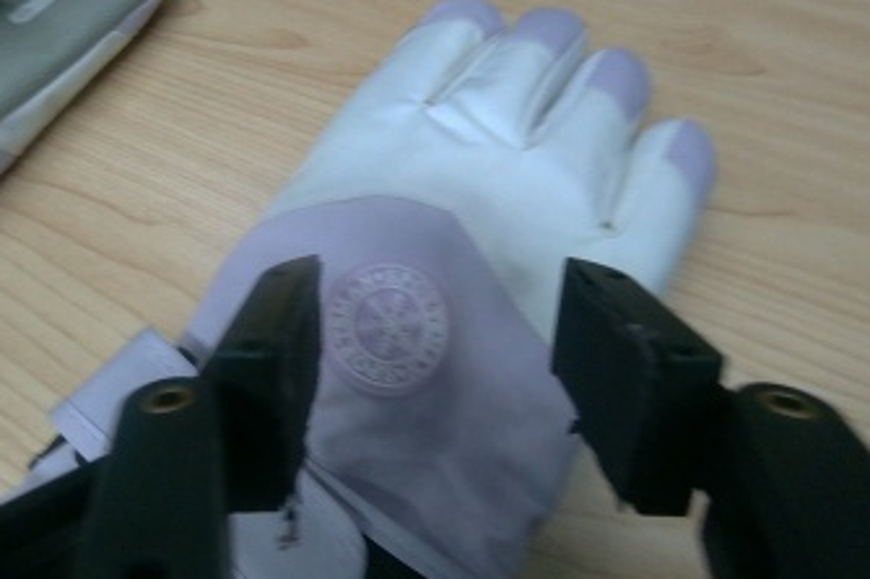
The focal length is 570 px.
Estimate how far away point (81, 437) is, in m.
0.107
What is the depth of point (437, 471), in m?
0.113
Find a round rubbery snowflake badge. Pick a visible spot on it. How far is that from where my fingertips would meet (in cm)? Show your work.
Where the fingertips would meet: at (428, 310), depth ≈ 11.2 cm
Round rubbery snowflake badge: at (385, 302), depth ≈ 12.6 cm
Ahead = object depth - fingertip depth = 12.6 - 11.2 = 1.4 cm
Right of the fingertips ≈ -0.8 cm
Down from the fingertips ≈ -0.1 cm
Straight-line distance = sqrt(ahead^2 + right^2 + down^2) = sqrt(1.4^2 + (-0.8)^2 + (-0.1)^2) = 1.6 cm
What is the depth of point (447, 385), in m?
0.120
